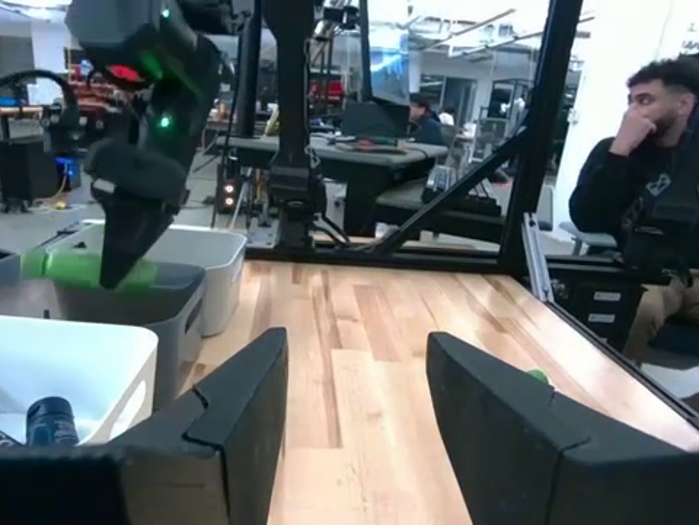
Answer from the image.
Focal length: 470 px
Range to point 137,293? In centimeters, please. approx. 45.0 cm
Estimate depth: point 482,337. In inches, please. approx. 21.9 in
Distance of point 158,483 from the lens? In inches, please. approx. 1.6 in
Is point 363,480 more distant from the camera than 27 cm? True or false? true
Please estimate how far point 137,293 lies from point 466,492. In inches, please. approx. 16.9 in
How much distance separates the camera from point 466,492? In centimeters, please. approx. 8.7 cm
